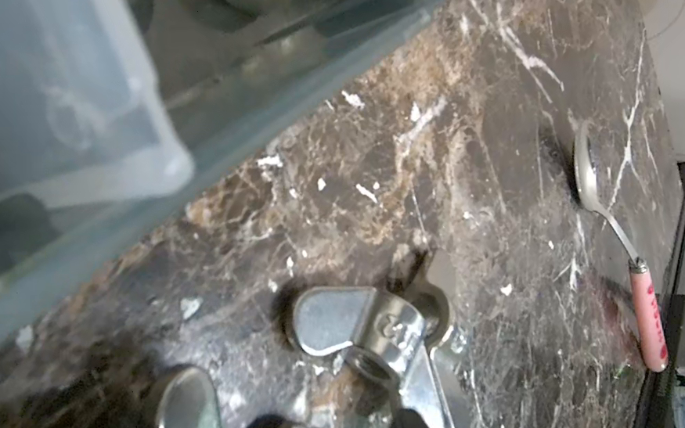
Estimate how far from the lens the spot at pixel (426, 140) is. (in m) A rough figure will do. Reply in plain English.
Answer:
The spot at pixel (426, 140) has a depth from the camera of 0.19 meters.
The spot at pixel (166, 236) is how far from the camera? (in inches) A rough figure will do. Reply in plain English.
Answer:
The spot at pixel (166, 236) sits 4 inches from the camera.
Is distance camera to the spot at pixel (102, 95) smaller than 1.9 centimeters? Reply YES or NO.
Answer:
NO
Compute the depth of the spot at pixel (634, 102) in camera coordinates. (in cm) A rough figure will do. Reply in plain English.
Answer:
The spot at pixel (634, 102) sits 45 centimeters from the camera.
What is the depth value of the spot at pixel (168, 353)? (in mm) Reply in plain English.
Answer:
The camera is separated from the spot at pixel (168, 353) by 108 millimeters.
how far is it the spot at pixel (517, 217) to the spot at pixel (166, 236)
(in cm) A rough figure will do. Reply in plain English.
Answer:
The distance from the spot at pixel (517, 217) to the spot at pixel (166, 236) is 18 centimeters.
